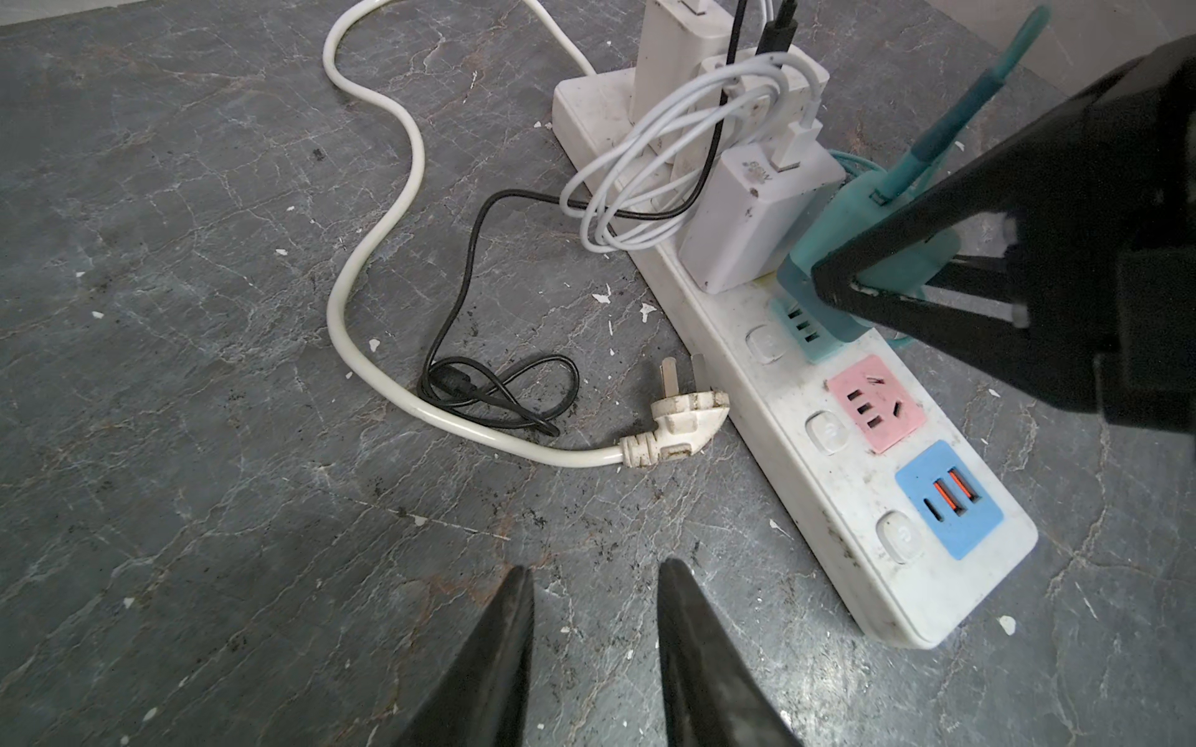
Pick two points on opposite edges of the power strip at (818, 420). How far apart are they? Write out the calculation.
True span ≈ 8.0 cm
Edge pixels: (761, 467), (897, 357)
Span in the image = √((897 − 761)² + (467 − 357)²) = 175 px
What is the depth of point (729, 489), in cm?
18.9
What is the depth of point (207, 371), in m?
0.18
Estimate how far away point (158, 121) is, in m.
0.23
